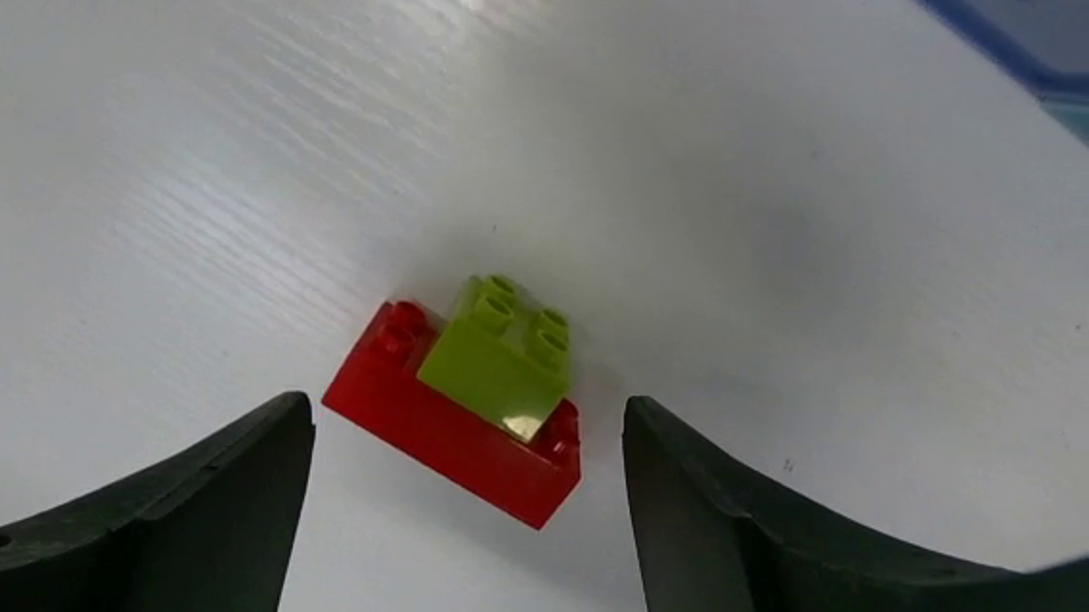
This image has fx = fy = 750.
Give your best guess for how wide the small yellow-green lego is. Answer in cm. 3.2
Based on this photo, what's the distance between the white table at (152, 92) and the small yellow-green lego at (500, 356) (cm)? 11.1
